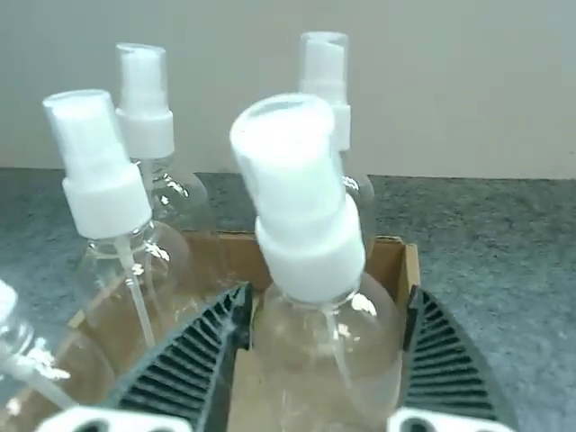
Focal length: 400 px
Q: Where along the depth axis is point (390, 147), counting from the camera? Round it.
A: Point (390, 147) sits about 34 cm away.
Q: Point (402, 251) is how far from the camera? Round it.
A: Estimated at 21 cm.
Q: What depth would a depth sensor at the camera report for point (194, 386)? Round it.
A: The camera is 9 cm from point (194, 386).
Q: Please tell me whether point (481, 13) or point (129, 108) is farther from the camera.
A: Point (481, 13), I'd say.
